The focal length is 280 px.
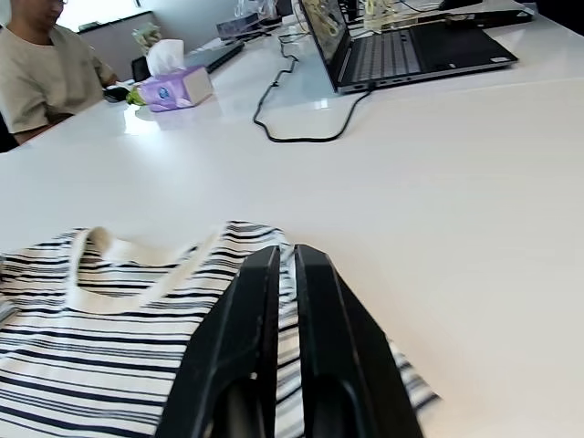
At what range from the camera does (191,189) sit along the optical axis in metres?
0.354

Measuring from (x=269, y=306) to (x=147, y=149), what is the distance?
1.753 ft

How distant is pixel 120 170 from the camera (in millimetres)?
456

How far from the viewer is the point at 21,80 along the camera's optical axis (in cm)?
91.8

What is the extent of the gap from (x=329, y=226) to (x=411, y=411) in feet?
0.657

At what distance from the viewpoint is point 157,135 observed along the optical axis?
1.801 ft

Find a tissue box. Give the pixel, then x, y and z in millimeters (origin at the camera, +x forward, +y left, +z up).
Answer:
(172, 88), at (581, 247, 309)

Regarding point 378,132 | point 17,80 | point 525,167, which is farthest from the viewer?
point 17,80

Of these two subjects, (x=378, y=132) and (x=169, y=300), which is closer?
(x=169, y=300)

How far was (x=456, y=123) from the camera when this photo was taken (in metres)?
0.323

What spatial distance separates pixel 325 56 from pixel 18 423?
1.746 ft

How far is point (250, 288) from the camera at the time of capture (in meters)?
0.071

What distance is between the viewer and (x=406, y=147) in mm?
311

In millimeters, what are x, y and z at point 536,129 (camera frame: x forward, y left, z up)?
(281, -251, 109)

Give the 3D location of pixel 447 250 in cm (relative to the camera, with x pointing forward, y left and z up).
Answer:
(20.0, -11.3, -1.1)

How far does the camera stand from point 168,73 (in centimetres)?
59.5

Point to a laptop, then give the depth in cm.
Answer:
(411, 49), 53.2 cm

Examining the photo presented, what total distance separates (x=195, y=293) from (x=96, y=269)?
11.4 cm

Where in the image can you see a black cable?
(303, 140)

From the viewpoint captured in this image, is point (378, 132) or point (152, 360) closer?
point (152, 360)
